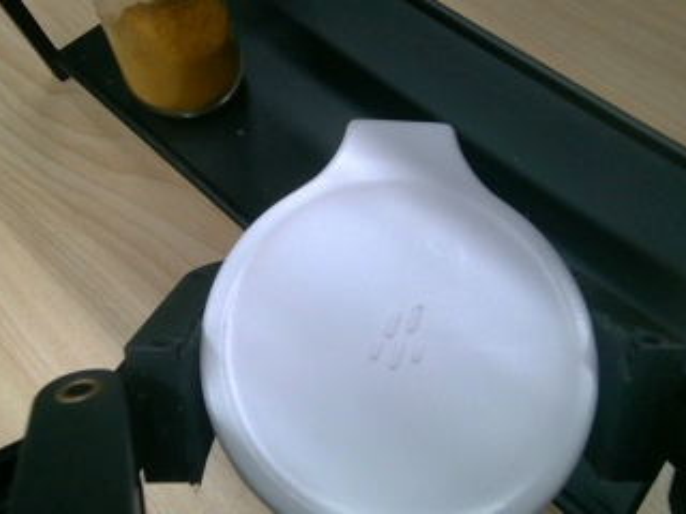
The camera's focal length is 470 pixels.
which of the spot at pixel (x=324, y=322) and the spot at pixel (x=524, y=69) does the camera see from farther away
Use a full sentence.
Of the spot at pixel (x=324, y=322) and the spot at pixel (x=524, y=69), the more remote from the camera is the spot at pixel (x=524, y=69).

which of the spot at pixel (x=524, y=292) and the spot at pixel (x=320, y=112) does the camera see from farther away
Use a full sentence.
Of the spot at pixel (x=524, y=292) and the spot at pixel (x=320, y=112), the more remote from the camera is the spot at pixel (x=320, y=112).

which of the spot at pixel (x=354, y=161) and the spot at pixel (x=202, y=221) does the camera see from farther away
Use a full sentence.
Of the spot at pixel (x=354, y=161) and the spot at pixel (x=202, y=221), the more remote from the camera is the spot at pixel (x=202, y=221).

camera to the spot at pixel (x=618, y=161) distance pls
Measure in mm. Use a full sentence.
The spot at pixel (x=618, y=161) appears at a camera distance of 261 mm.

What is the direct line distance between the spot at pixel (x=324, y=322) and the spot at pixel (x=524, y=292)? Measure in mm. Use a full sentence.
The spot at pixel (x=524, y=292) lies at a distance from the spot at pixel (x=324, y=322) of about 26 mm.

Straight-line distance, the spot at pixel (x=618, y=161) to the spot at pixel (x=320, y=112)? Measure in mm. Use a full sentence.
The direct distance between the spot at pixel (x=618, y=161) and the spot at pixel (x=320, y=112) works out to 170 mm.

